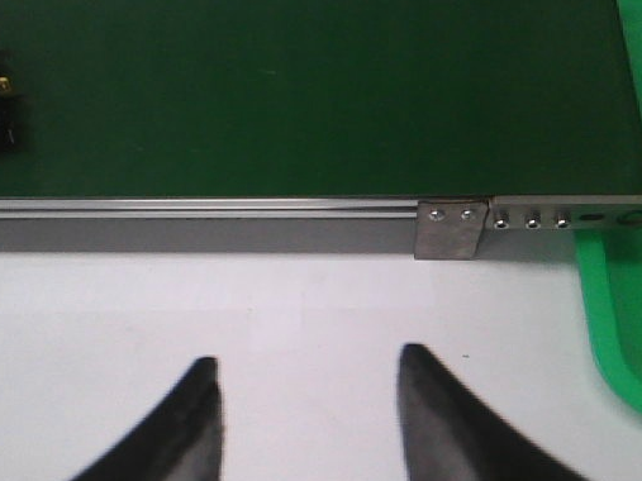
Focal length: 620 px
Which has the larger distance to the camera, the point at column 552, row 422 or the point at column 158, row 229?
=> the point at column 158, row 229
Taking 20 cm as the threshold, is the point at column 474, row 367 beyond it from the camera? Answer yes or no.
=> yes
Which is nearest the camera out of the point at column 361, row 251 and the point at column 438, row 149?
=> the point at column 438, row 149
Find the depth of the point at column 50, row 410. (in centimetres)
=> 34.2 cm
How much distance separates the camera from the point at column 219, row 31 (centimetres)?
=> 35.4 cm
